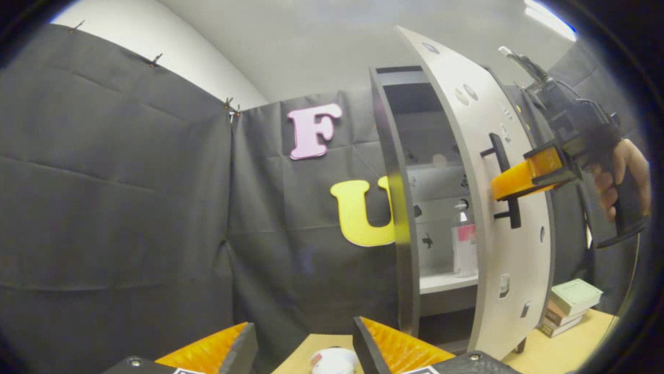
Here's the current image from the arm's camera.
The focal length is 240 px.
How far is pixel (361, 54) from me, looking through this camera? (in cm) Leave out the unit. 233.8
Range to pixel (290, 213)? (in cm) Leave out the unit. 109.4
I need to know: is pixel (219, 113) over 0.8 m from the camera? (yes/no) yes
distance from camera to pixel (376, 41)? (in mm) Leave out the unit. 2098
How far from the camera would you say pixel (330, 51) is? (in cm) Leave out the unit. 231.6
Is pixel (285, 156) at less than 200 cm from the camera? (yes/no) yes
